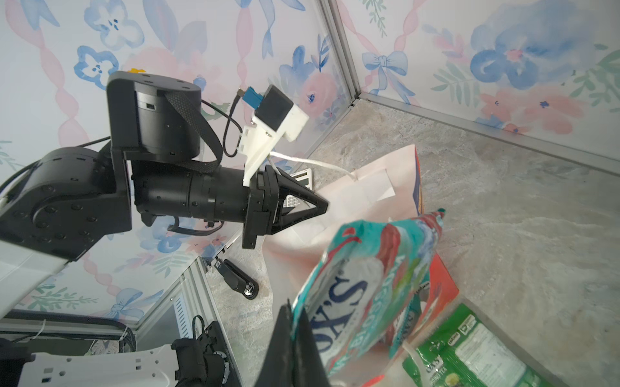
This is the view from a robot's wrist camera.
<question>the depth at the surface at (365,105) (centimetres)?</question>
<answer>The surface at (365,105) sits about 66.3 centimetres away.</answer>
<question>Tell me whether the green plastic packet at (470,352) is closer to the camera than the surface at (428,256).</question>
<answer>no</answer>
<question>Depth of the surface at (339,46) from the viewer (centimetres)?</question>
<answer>Its depth is about 61.7 centimetres.</answer>
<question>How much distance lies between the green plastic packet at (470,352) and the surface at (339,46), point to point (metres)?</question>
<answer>Roughly 0.686 metres in a straight line.</answer>
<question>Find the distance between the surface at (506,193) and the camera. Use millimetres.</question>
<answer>390 millimetres from the camera.</answer>
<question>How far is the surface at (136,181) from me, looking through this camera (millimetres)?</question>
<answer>Estimated at 204 millimetres.</answer>
